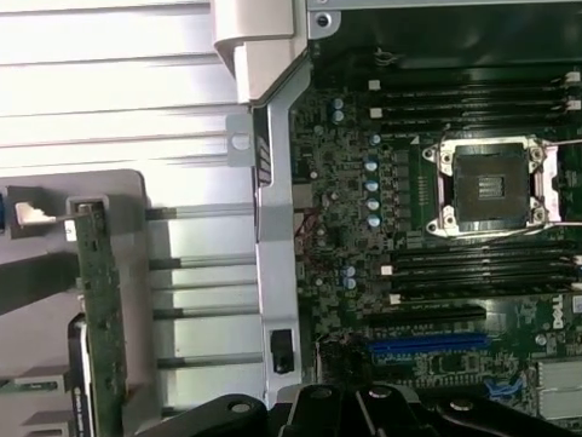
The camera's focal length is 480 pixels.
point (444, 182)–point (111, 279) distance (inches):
9.9
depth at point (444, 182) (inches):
13.9
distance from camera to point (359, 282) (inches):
14.2
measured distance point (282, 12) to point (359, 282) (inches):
8.4
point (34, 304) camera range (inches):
15.0
